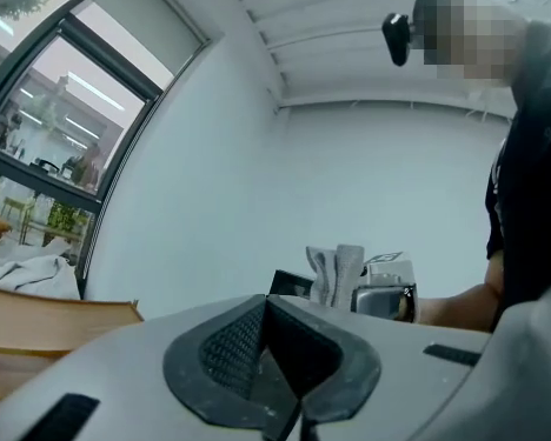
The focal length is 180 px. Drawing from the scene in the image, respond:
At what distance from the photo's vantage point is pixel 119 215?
0.690 meters

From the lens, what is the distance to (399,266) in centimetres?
21.2

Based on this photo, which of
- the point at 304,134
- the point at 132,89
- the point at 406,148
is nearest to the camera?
the point at 132,89

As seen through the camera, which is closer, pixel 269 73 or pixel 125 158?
pixel 125 158

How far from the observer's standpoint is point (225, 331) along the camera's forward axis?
0.069 metres

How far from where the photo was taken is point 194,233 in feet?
3.746

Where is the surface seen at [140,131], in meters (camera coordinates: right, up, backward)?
(-0.835, 0.557, -0.850)

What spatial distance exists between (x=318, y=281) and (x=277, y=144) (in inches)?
68.48

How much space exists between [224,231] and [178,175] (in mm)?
594

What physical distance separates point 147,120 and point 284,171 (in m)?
1.150

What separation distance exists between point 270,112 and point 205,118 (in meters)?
0.897

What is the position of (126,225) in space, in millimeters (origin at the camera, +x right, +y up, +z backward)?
(-752, -33, -728)

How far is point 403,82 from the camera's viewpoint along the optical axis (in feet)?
3.837

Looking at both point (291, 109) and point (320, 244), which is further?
point (291, 109)

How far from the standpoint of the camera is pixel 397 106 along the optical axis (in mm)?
1346

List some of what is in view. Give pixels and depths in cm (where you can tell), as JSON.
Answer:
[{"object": "shelf", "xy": [45, 323]}, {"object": "cloth", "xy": [337, 272], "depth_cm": 13.4}]

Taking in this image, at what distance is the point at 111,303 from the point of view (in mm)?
565

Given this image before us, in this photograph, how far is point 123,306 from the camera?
60.0 cm
